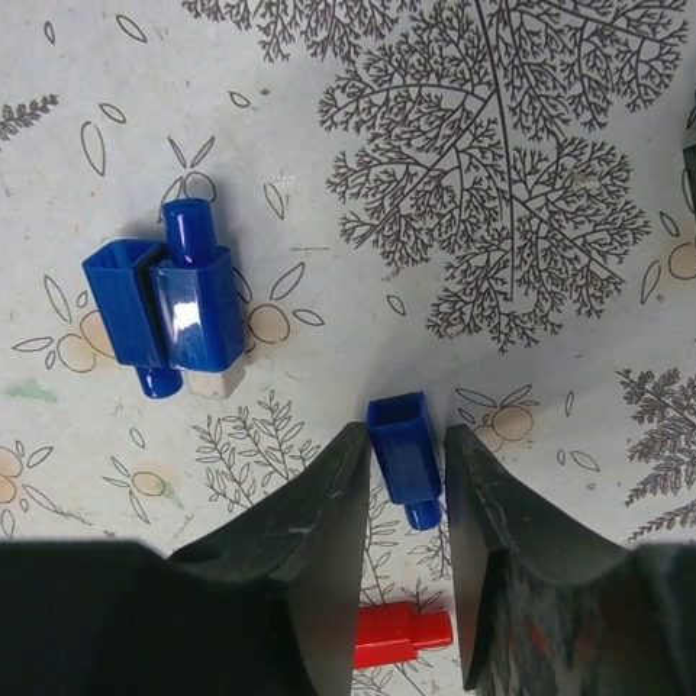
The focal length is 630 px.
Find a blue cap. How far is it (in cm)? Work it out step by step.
Pixel: (398, 419)
Endpoints: (393, 396), (419, 530)
Size in the image = sqrt((419 - 393)^2 + (530 - 396)^2) = 136 px
True size: about 3.4 cm
Distance from the camera = focal length * true size / size in the image = 630 * 3.4 / 136 = 15.8 cm
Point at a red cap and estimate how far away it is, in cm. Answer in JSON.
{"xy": [398, 631], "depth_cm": 17.5}
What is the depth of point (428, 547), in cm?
17.0
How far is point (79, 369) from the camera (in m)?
0.144
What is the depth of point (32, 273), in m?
0.133
